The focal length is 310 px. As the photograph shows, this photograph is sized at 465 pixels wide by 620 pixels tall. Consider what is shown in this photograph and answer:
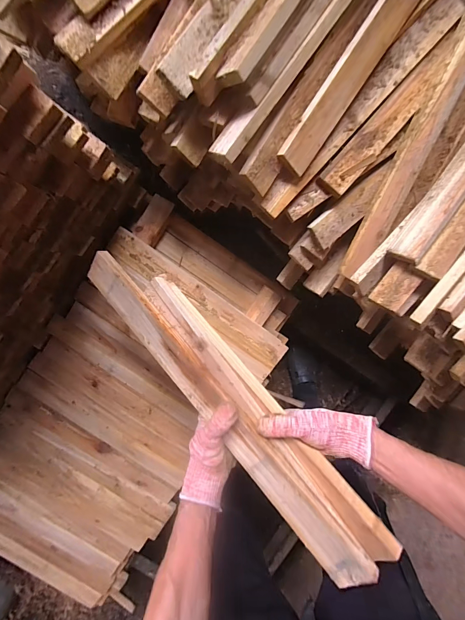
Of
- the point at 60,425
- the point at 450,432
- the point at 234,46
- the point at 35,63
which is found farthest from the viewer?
the point at 450,432

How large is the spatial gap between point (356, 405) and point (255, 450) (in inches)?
29.46

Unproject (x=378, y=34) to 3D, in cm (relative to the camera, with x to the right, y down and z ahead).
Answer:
(23.1, -43.5, 48.6)

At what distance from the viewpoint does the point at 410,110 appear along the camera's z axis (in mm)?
544

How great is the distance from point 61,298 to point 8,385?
0.904ft

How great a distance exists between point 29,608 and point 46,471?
2.497 ft

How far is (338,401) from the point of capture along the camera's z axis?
1039mm

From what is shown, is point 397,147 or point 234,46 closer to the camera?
point 234,46

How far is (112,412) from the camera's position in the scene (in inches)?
30.56

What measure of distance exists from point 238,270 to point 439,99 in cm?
51.4

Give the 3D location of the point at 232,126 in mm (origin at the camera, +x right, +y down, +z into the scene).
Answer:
(0, -283, 475)

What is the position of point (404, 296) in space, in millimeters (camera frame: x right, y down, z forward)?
(290, -23, 519)

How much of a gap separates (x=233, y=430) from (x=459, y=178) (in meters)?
0.54

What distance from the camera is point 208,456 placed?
15.94 inches

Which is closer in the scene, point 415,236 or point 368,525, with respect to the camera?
point 368,525

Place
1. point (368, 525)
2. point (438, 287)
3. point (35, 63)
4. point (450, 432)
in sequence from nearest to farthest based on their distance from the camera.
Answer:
point (368, 525) < point (438, 287) < point (35, 63) < point (450, 432)

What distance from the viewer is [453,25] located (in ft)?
1.74

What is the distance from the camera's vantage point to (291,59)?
0.45 meters

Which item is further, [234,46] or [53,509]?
[53,509]

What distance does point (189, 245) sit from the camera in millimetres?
815

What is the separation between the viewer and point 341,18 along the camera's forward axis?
475mm

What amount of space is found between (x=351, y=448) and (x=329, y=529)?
0.325 feet

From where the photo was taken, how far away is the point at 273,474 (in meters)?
0.40
